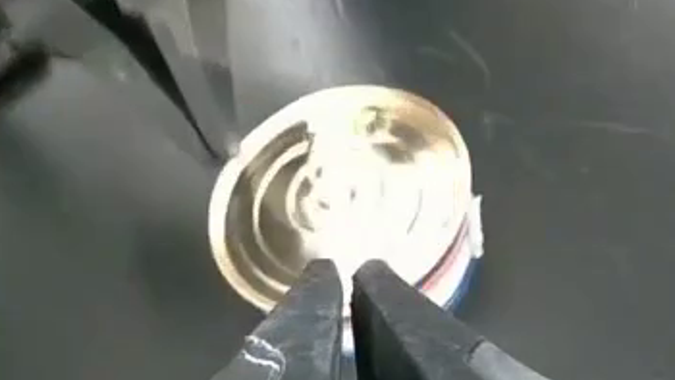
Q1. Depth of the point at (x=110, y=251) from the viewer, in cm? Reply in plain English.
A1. It's 27.4cm away.

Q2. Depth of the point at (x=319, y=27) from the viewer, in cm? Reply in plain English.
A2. It's 32.0cm away.

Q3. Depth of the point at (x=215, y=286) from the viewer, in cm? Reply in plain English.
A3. It's 24.6cm away.

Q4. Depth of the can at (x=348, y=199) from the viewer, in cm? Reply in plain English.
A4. It's 20.3cm away.

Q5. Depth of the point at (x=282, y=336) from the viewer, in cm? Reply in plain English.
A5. It's 7.5cm away.

